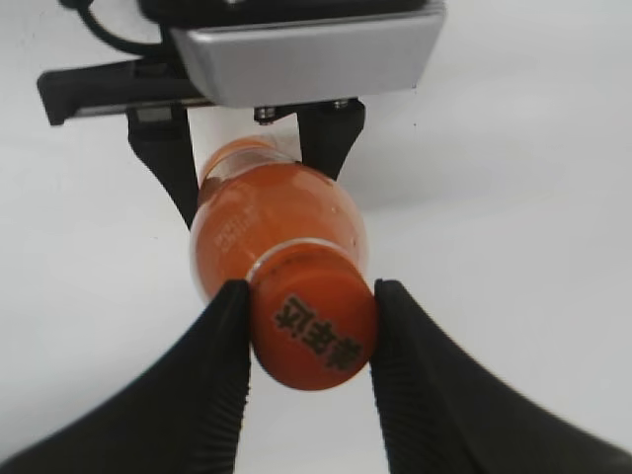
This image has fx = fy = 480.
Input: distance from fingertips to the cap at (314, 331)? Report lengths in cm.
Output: 1.5
